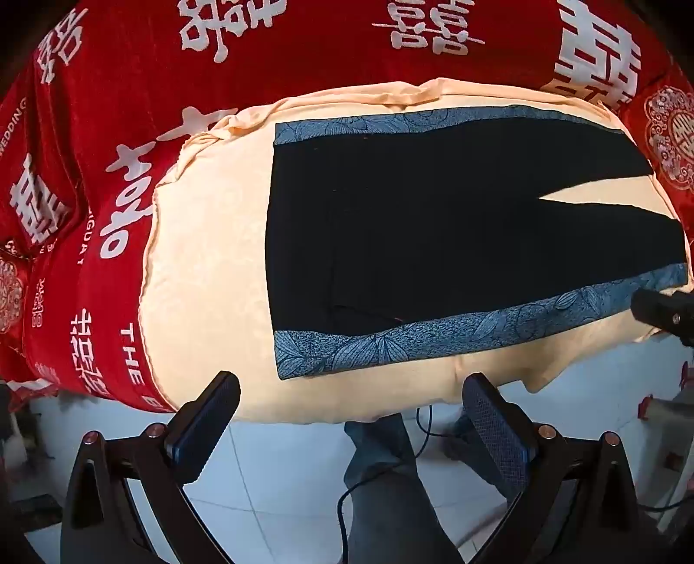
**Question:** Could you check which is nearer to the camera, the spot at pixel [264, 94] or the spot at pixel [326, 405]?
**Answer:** The spot at pixel [326, 405]

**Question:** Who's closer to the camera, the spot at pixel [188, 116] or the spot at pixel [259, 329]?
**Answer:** The spot at pixel [259, 329]

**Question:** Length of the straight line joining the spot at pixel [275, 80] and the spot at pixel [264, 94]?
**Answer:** Around 3.5 cm

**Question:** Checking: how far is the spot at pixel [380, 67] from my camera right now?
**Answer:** Around 33.5 cm

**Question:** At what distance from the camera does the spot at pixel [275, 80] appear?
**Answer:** Around 33.5 cm

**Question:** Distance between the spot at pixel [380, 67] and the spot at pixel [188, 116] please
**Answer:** Around 35.9 cm

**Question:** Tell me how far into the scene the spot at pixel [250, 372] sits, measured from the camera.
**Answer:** Around 30.2 cm

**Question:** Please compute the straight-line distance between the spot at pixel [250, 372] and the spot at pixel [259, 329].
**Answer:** Around 5.6 cm

